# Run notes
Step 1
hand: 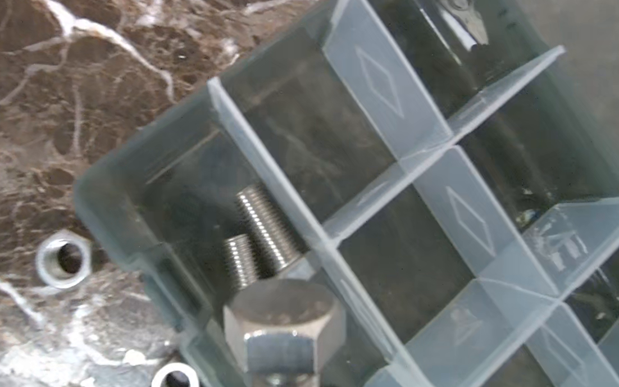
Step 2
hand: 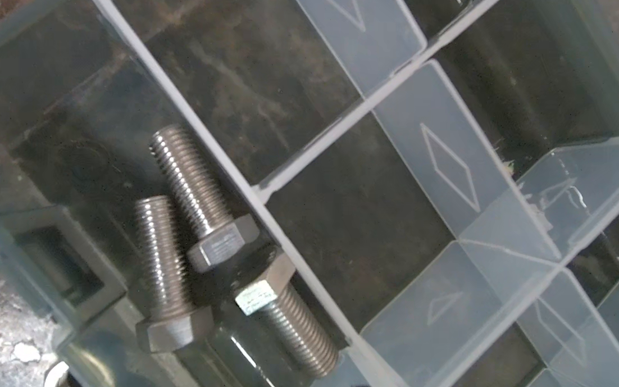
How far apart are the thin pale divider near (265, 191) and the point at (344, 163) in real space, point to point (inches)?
2.7 inches
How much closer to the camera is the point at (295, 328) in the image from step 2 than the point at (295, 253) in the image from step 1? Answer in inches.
1.3 inches
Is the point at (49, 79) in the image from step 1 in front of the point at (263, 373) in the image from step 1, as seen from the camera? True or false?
false
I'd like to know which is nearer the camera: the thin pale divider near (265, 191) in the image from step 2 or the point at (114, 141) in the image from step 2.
the thin pale divider near (265, 191) in the image from step 2
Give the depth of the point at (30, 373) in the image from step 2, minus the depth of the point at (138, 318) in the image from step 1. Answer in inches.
-1.7 inches
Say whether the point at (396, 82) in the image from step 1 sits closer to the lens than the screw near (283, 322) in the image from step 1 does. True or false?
false
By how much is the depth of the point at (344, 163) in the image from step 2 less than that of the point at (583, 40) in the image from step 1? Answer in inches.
2.9 inches
